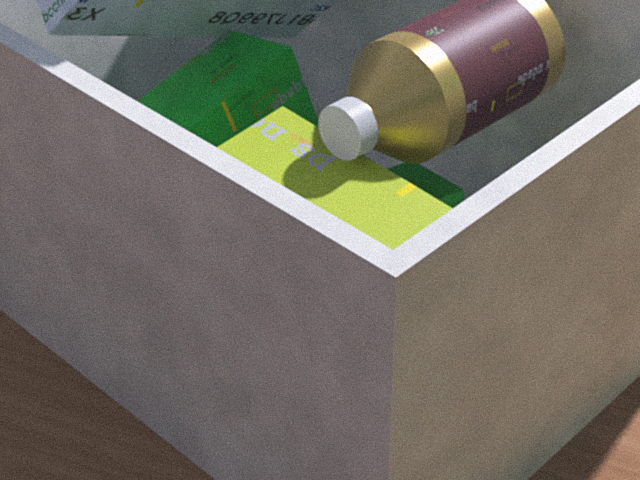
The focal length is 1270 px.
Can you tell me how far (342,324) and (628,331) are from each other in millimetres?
241

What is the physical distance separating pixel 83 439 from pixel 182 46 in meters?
0.32

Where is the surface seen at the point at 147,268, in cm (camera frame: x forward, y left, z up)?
(64.4, 8.7, -1.4)

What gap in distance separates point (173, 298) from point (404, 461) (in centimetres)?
14.6

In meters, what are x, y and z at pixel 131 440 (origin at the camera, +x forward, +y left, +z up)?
(0.727, 0.108, -0.114)

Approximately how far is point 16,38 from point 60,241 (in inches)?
4.65

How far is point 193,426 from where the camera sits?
0.69 meters

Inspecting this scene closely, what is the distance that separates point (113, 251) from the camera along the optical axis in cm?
66.3

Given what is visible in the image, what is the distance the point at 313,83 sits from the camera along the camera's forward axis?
0.95 metres

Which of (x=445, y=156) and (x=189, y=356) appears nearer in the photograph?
(x=189, y=356)

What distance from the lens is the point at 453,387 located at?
581 millimetres

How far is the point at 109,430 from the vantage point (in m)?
0.73

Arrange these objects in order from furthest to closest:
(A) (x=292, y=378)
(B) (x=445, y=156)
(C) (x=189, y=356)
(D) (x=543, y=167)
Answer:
(B) (x=445, y=156), (C) (x=189, y=356), (A) (x=292, y=378), (D) (x=543, y=167)

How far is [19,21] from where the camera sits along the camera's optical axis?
0.80 meters

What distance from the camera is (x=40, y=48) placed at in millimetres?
638

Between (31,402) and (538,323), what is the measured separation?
31.1cm

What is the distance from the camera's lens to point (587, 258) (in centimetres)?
62.9

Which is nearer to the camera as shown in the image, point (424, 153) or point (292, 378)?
point (292, 378)

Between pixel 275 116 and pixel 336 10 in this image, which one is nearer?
pixel 275 116

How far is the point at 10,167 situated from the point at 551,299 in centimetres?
30.4

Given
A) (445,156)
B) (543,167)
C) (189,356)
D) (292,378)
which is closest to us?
(543,167)

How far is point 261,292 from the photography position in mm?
576

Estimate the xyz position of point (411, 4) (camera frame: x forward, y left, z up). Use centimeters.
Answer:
(83.9, -6.0, 15.5)
